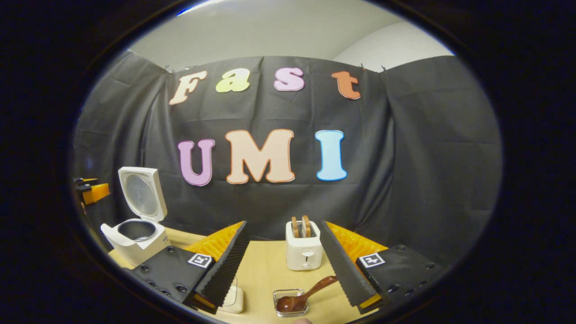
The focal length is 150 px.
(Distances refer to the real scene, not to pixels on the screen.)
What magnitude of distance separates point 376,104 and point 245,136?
3.032ft

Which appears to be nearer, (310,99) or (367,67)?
(310,99)

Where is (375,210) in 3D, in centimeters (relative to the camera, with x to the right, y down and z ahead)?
(51.2, 30.0, 69.9)

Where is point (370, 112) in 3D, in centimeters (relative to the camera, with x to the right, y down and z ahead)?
(55.7, -40.5, 80.4)

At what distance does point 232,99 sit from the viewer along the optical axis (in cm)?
74.5

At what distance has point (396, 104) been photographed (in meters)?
0.734

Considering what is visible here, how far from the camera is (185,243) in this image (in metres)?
0.469

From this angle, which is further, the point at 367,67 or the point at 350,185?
the point at 367,67

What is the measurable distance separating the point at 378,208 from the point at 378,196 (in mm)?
81

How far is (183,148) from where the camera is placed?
673 millimetres

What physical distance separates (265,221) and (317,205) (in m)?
0.295

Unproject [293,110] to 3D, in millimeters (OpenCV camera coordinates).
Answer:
(32, -362, 792)

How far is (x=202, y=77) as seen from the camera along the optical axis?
716mm

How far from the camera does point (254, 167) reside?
74.3cm

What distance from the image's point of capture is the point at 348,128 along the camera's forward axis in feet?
2.584

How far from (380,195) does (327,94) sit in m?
0.783

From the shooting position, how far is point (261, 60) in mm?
791

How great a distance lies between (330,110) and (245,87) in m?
0.551

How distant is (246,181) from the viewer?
2.416ft

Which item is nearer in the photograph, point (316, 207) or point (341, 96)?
point (316, 207)

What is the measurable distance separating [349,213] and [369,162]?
0.345 m
